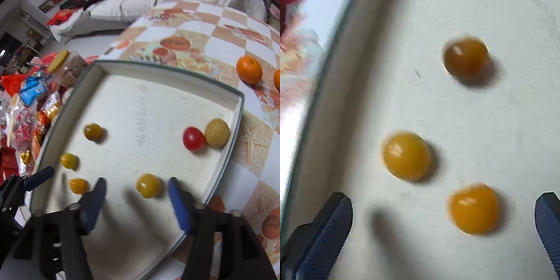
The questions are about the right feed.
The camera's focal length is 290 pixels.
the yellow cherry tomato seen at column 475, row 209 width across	2.3 centimeters
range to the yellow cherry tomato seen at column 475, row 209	11.5 centimeters
